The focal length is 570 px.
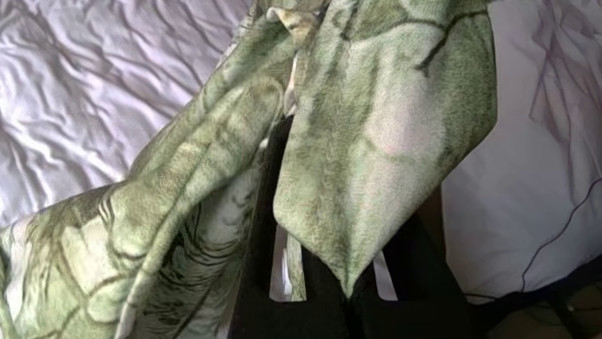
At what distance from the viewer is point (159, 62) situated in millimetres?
906

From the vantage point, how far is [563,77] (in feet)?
4.738

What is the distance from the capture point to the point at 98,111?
0.810m

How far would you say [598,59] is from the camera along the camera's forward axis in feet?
5.289

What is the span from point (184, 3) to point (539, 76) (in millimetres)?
891

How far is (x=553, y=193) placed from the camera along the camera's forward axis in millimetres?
1351

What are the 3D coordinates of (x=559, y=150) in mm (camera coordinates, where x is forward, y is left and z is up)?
(1346, -604, 45)

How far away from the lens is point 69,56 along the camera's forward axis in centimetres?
82.7

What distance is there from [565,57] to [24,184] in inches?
54.14

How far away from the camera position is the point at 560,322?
193.2 cm

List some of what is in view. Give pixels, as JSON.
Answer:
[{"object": "shirt", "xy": [383, 97]}]

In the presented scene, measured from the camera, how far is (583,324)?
1.891 m

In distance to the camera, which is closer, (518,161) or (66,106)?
(66,106)

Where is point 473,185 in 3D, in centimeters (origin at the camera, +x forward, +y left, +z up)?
(145.5, -43.6, -4.0)

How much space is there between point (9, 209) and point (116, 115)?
0.692 ft

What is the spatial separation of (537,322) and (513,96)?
888 millimetres

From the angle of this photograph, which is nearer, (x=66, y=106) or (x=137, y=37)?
(x=66, y=106)
